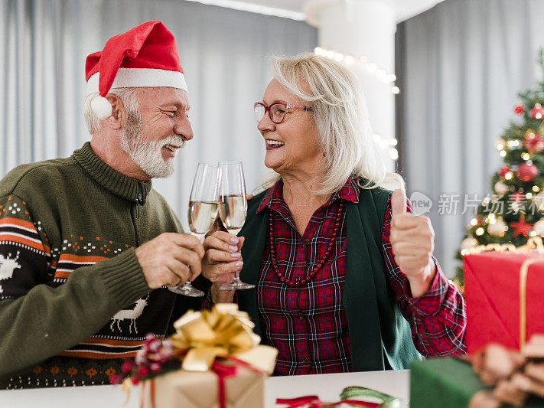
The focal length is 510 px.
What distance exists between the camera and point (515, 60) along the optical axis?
413 cm

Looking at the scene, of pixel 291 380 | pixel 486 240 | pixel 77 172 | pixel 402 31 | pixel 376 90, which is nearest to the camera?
pixel 291 380

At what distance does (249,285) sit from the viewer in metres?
1.16

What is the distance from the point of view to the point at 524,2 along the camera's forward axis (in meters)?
4.05

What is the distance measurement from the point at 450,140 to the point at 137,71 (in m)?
3.72

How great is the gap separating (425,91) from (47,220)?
4360 mm

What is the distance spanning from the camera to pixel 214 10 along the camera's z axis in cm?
472

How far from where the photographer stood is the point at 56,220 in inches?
52.7

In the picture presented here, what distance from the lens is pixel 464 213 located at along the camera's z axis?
14.8 ft

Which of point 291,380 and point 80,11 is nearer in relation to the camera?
point 291,380

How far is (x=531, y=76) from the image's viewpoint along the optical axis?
13.1ft

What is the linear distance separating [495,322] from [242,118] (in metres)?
4.22

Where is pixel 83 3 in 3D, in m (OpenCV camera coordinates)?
(-1.54, -1.65, 4.22)

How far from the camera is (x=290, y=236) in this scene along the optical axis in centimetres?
160

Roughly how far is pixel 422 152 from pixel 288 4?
6.21ft

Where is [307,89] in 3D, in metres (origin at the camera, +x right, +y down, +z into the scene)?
(0.12, -0.38, 1.69)

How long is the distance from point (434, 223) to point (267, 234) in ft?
11.2

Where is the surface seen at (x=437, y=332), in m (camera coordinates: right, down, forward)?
(0.40, 0.31, 1.24)

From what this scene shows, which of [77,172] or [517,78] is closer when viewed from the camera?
[77,172]

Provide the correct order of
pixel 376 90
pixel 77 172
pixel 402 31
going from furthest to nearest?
1. pixel 402 31
2. pixel 376 90
3. pixel 77 172

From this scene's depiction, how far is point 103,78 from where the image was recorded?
1494 millimetres

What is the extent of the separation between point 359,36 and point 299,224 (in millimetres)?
2949

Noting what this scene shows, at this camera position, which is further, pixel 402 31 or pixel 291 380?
pixel 402 31
